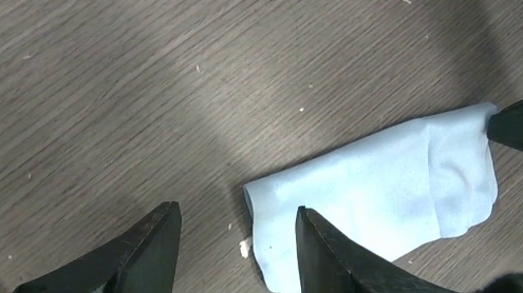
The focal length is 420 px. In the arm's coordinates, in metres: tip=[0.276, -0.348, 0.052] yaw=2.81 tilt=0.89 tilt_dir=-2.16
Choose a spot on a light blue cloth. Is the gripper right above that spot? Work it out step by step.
Light blue cloth: at (412, 184)
Spot straight below the gripper: (212, 201)
Offset right in the picture ≈ 0.104 m
Offset up in the picture ≈ 0.006 m
Picture right, in the arm's axes = (cos(yaw), sin(yaw)) = (cos(2.81), sin(2.81)) = (-0.946, 0.326)
Picture up, in the arm's axes = (-sin(yaw), cos(yaw)) = (-0.326, -0.946)
Move = offset right × picture right + offset up × picture up = 0.104 × (-0.946, 0.326) + 0.006 × (-0.326, -0.946) = (-0.100, 0.028) m
Target = tip + move = (0.276, -0.348) + (-0.100, 0.028) = (0.176, -0.320) m
Length of the move = √((-0.100)² + 0.028²) = 0.104 m
Lined up (within 0.02 m)? 0.104 ≥ 0.02, so no
